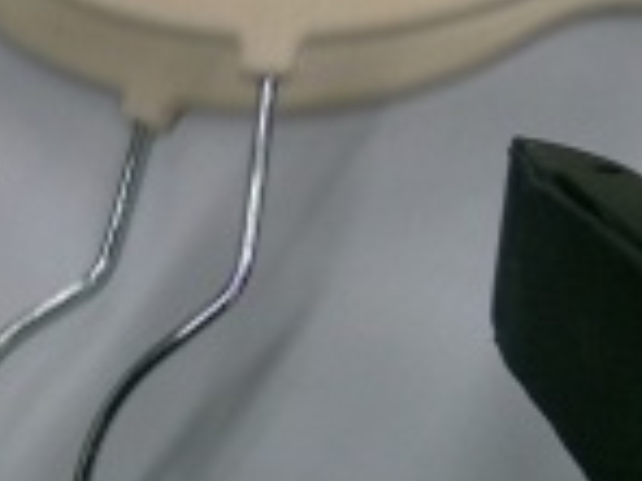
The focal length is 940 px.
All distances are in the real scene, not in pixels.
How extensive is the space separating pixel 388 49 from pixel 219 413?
0.067 meters

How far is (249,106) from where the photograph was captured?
15.8 cm

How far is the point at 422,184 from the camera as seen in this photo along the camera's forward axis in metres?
0.157

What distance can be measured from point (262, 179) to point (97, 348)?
38mm

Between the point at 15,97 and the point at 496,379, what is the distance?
9.1 cm

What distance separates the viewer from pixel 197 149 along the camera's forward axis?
6.19 inches

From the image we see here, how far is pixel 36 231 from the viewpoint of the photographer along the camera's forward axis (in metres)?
0.151

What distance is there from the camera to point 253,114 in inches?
6.25

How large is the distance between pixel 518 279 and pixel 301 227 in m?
0.055

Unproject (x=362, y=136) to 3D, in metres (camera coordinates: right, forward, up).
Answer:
(0.006, 0.159, 0.017)

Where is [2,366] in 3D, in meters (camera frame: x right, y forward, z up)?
(-0.050, 0.144, -0.020)

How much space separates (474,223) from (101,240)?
59 millimetres

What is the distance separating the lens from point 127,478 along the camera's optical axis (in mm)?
140

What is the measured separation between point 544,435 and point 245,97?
6.8 cm

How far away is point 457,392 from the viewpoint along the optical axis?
0.480 ft

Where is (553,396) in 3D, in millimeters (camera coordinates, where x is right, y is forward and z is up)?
(22, 99, -15)

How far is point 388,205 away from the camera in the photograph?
0.509ft

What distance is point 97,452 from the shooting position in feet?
0.461
